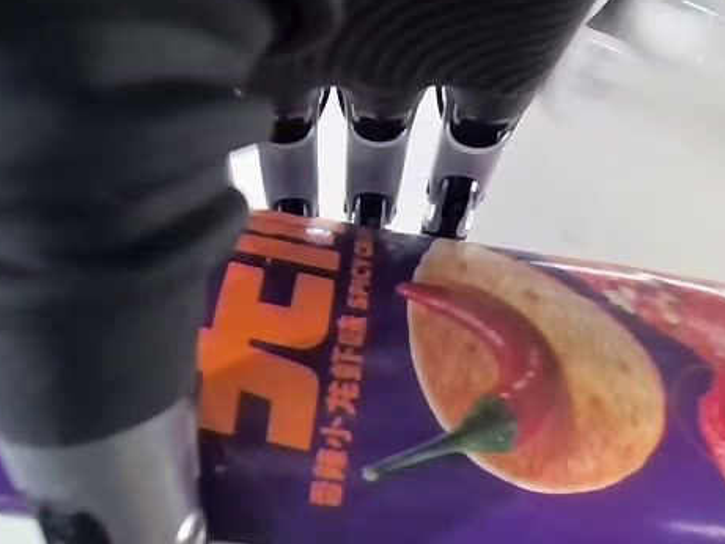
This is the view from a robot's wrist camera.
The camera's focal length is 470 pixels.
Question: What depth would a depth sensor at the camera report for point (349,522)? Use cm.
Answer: Roughly 8.6 cm.

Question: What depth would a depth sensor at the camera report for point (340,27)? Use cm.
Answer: Roughly 6.4 cm.

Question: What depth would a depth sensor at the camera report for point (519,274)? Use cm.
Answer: Roughly 11.0 cm.

